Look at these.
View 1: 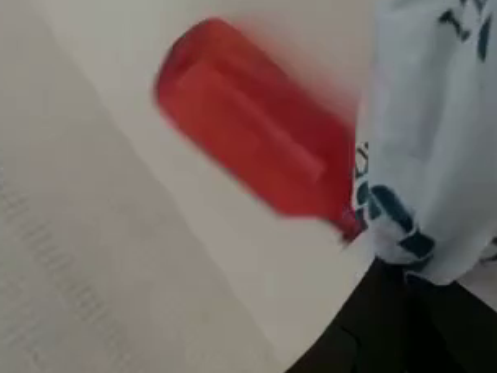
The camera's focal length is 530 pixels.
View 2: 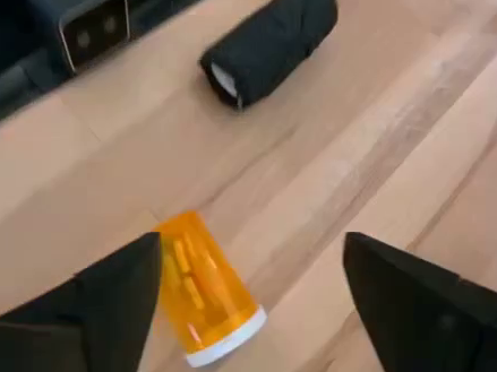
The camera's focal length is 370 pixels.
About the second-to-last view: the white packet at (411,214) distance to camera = 0.091 metres
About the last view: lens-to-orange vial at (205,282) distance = 0.173 metres
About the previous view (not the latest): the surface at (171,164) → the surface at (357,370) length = 0.195 metres
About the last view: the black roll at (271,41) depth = 0.233 metres
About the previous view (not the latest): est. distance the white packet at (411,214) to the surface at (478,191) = 0.012 metres
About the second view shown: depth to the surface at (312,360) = 0.217 metres
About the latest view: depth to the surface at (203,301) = 0.170 metres
